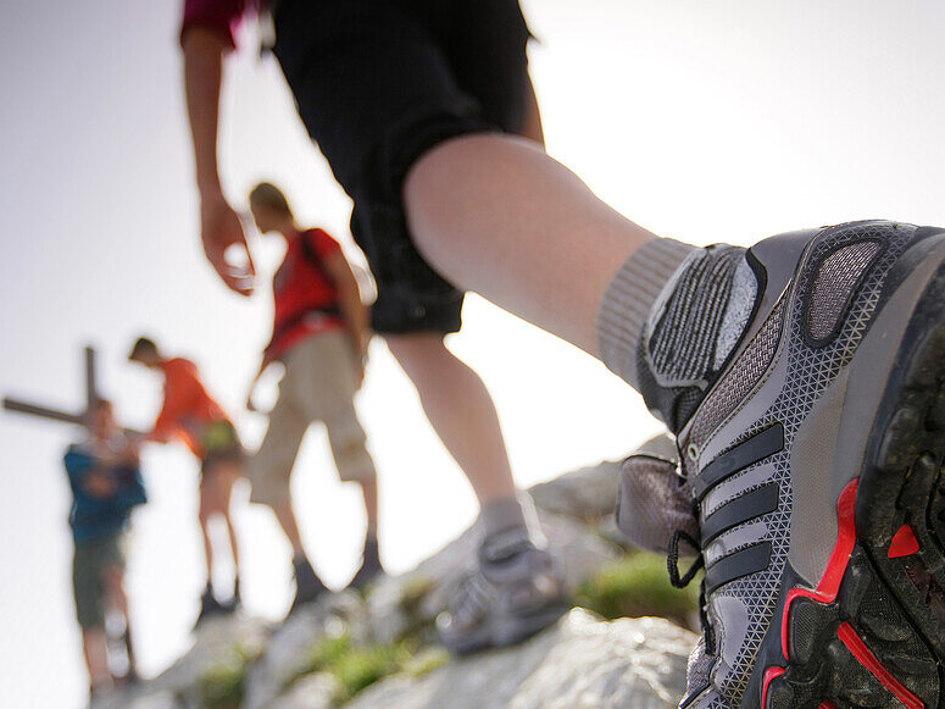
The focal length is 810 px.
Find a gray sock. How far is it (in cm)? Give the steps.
Pixel: (676, 322)
Edge pixels: (643, 398), (705, 248)
Size in the image = sqrt((705 - 643)^2 + (398 - 248)^2) = 162 px
Physical size ≈ 8.3 cm
Distance from the camera = focal length * physical size / size in the image = 810 * 8.3 / 162 = 41.5 cm
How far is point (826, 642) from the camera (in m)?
0.349
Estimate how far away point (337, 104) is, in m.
0.527
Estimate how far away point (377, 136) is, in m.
0.502
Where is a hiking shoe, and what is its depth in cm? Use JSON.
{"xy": [871, 487], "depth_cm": 33.7}
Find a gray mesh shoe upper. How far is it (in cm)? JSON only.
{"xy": [774, 448], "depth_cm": 38.1}
